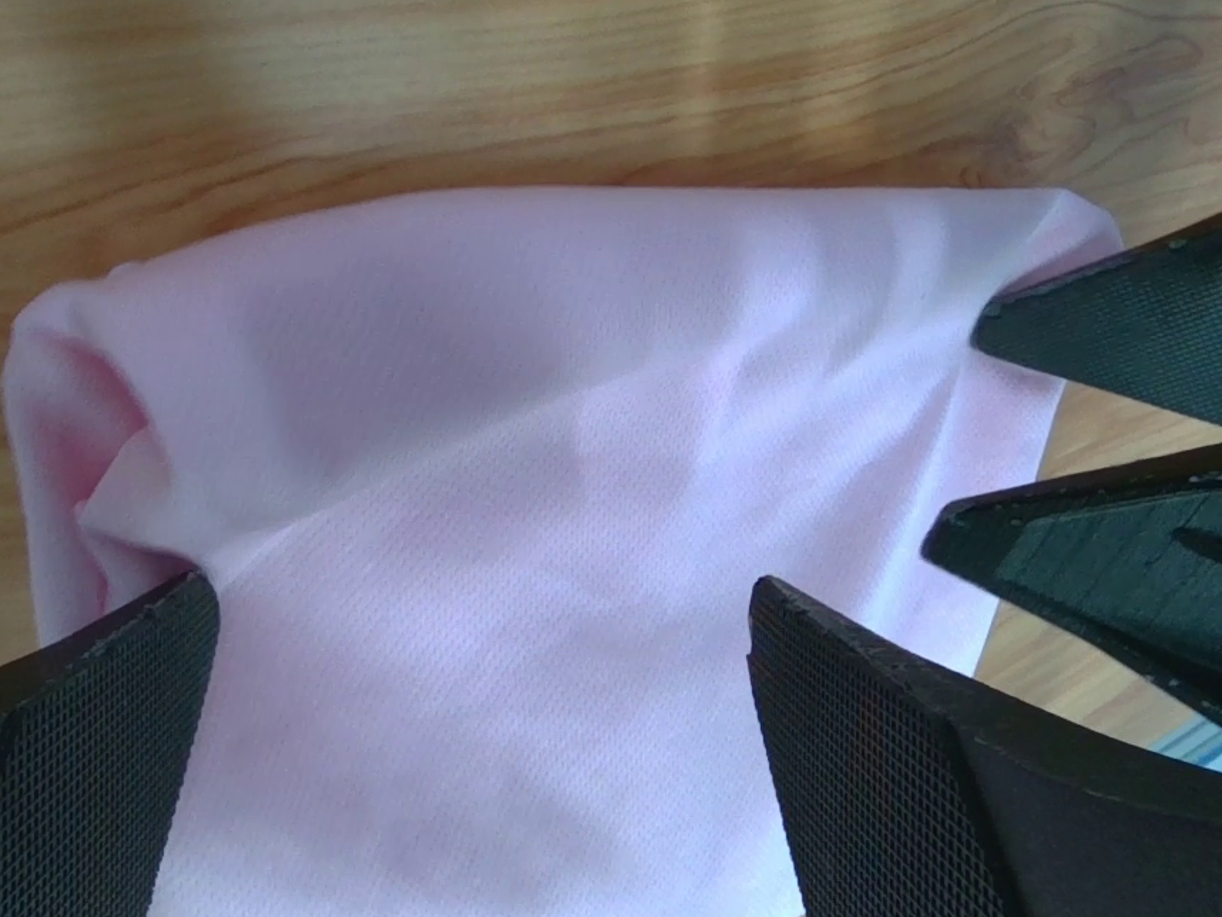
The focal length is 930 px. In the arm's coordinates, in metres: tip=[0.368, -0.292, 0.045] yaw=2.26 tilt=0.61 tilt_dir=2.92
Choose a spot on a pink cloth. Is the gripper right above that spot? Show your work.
Pink cloth: at (487, 415)
Where the gripper would land: (412, 519)
Error right in the picture: about 0.011 m
Error up in the picture: about 0.021 m
Picture right, in the arm's axes = (cos(yaw), sin(yaw)) = (cos(2.26), sin(2.26)) = (-0.636, 0.772)
Picture up, in the arm's axes = (-sin(yaw), cos(yaw)) = (-0.772, -0.636)
Move = error right * picture right + error up * picture up = 0.011 * (-0.636, 0.772) + 0.021 * (-0.772, -0.636) = (-0.023, -0.005) m
Target = tip + move = (0.368, -0.292) + (-0.023, -0.005) = (0.345, -0.297) m
Length of the move = sqrt((-0.023)^2 + (-0.005)^2) = 0.024 m
Lined up (within 0.02 m)? 0.024 >= 0.02, so no
